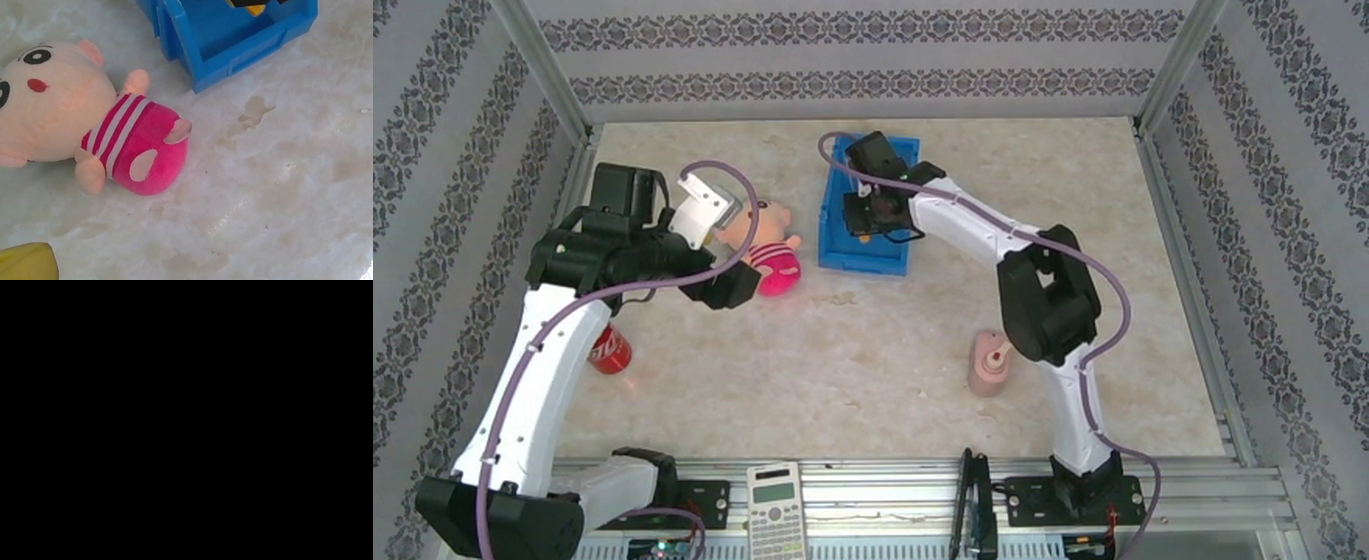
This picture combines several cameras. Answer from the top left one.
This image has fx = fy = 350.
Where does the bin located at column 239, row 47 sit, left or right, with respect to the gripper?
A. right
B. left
A
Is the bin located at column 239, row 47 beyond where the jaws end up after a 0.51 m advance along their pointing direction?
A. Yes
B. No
B
